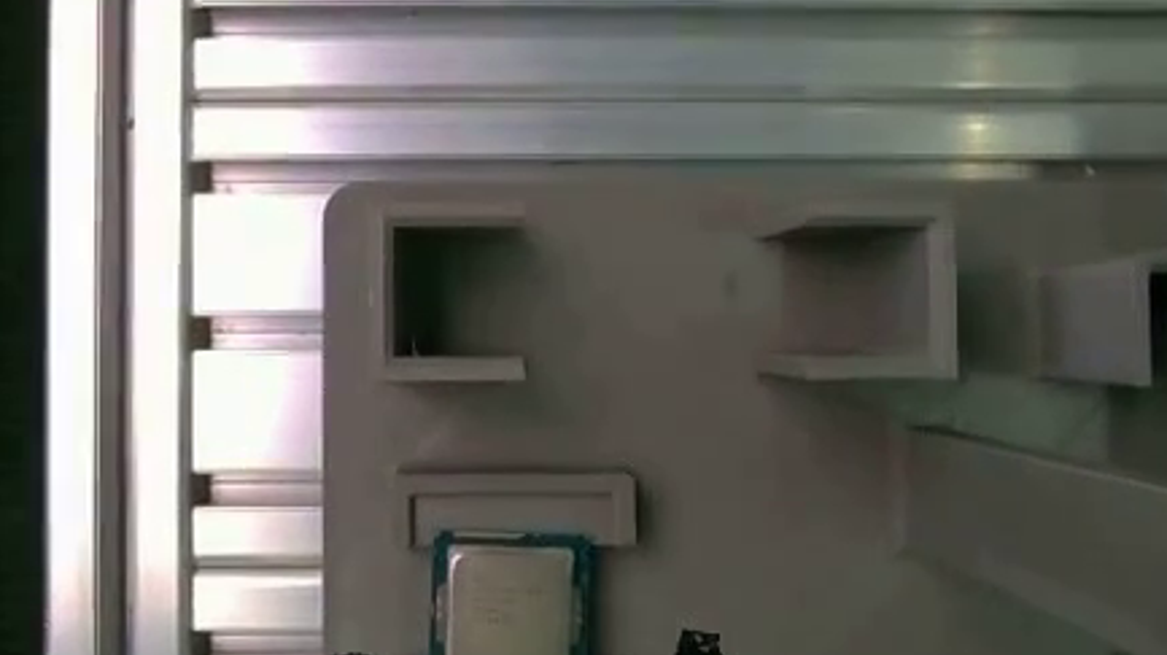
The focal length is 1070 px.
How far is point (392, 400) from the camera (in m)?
0.268
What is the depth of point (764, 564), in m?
0.266
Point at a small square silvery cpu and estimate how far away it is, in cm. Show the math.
Pixel: (510, 594)
Endpoints: (432, 610), (588, 610)
Size in the image = 588 - 432 = 156 px
Real size: about 3.7 cm
Depth = focal length * real size / size in the image = 1070 * 3.7 / 156 = 25.4 cm
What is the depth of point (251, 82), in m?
0.277
